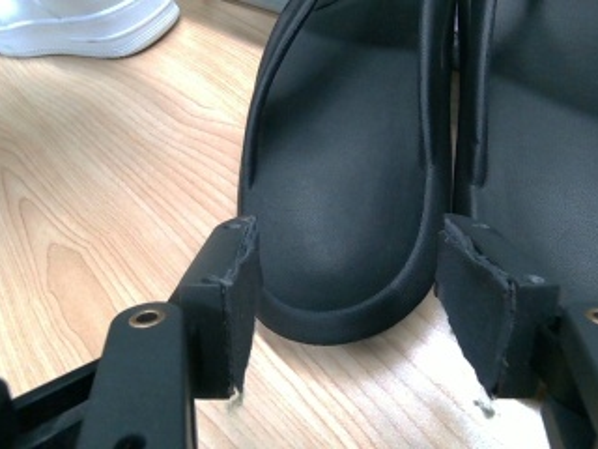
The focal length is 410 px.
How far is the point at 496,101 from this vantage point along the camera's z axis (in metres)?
0.171

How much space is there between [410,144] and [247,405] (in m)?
0.122

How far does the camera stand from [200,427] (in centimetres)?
15.5

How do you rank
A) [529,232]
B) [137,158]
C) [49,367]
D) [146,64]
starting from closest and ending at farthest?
[529,232]
[49,367]
[137,158]
[146,64]

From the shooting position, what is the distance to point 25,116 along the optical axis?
339 millimetres

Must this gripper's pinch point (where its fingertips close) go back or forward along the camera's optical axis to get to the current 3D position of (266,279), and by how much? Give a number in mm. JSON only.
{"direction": "forward", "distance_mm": 45}

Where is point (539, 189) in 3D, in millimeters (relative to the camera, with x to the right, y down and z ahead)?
(89, -13, 145)

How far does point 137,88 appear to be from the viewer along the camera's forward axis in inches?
12.58

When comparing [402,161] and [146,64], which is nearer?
[402,161]

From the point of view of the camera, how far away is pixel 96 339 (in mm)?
192

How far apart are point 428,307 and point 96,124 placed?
0.885 ft

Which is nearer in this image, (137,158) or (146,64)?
(137,158)

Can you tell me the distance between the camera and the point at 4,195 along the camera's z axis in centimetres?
28.2

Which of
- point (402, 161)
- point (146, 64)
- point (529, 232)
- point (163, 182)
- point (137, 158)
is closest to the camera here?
point (529, 232)

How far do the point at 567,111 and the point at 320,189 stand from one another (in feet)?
0.347

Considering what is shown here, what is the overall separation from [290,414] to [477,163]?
0.384 feet

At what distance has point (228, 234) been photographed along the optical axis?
0.293ft

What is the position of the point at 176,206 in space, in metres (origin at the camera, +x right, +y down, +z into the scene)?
(-0.068, -0.010, 0.230)

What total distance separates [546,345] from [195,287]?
60mm

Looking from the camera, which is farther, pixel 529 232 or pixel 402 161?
pixel 402 161

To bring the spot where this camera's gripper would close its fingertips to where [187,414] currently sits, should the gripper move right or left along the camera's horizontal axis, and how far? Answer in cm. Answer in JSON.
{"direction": "left", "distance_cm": 2.8}

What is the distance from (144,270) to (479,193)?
0.161m

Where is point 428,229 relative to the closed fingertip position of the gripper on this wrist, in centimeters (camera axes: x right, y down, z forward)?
(3.2, -0.5, 3.1)

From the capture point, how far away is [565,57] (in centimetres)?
17.3

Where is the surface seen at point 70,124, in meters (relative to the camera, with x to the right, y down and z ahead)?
(-0.173, -0.076, 0.314)

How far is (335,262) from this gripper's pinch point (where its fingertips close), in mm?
39

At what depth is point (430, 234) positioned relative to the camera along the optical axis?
141 mm
